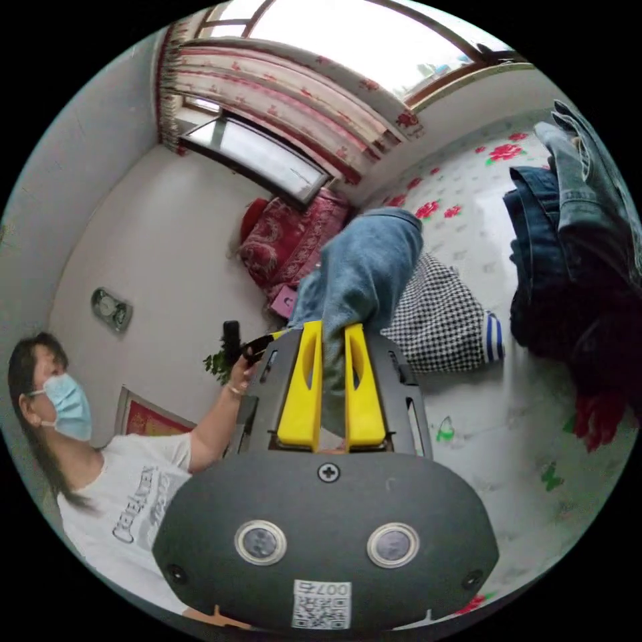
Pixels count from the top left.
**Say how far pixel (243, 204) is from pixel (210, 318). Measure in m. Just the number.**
1.23

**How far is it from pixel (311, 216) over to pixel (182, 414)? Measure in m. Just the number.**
2.34

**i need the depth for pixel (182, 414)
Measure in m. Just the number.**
1.55

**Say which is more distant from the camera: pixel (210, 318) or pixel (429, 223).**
pixel (210, 318)

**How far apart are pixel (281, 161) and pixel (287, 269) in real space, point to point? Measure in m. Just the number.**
1.17

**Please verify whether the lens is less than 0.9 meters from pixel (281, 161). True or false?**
False.

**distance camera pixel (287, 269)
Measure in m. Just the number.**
1.48

